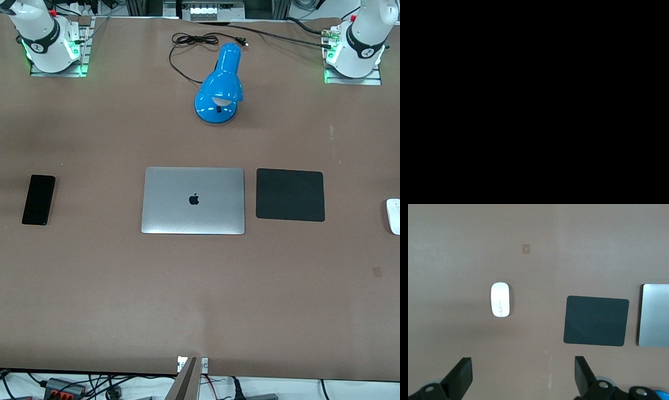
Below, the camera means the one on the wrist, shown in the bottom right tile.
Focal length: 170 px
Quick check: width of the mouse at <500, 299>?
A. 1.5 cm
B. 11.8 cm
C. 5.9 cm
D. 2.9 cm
C
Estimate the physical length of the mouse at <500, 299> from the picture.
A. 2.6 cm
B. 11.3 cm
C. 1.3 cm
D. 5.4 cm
B
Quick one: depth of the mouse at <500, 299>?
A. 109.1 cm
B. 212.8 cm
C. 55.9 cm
C
